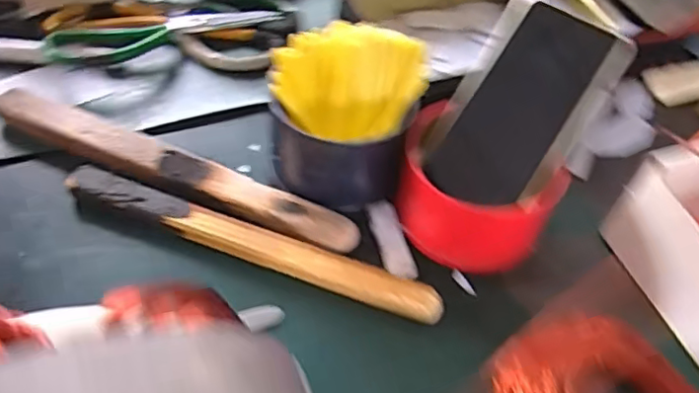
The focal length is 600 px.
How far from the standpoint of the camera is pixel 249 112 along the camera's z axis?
489 millimetres

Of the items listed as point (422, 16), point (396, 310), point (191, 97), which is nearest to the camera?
point (396, 310)

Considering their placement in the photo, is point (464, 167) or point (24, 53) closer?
point (464, 167)

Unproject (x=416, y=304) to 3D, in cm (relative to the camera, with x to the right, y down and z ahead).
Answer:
(4.2, 6.9, 38.2)

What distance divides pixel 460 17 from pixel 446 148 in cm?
21.7

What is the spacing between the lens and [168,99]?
498mm

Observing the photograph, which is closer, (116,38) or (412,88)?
(412,88)

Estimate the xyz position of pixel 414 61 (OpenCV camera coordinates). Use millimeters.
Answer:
(44, -92, 408)

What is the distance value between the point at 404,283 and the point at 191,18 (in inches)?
12.20

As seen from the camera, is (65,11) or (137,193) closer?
(137,193)

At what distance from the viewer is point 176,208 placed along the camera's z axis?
410 mm

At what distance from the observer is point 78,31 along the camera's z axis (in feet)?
1.666

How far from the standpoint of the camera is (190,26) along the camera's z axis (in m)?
0.529

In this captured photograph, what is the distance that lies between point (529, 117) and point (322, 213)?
0.154 m

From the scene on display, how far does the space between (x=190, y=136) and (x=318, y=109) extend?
12.0 centimetres

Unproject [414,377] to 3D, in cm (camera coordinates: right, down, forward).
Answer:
(4.0, 11.3, 37.6)

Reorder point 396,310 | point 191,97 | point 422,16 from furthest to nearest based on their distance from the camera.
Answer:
point 422,16 → point 191,97 → point 396,310

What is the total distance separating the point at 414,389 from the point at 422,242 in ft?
0.319

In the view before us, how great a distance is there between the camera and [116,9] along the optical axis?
53.8 centimetres

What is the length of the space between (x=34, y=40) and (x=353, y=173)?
0.976 ft

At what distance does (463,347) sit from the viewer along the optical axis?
385 mm

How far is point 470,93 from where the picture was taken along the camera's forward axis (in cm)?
42.3

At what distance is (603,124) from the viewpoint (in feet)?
1.711
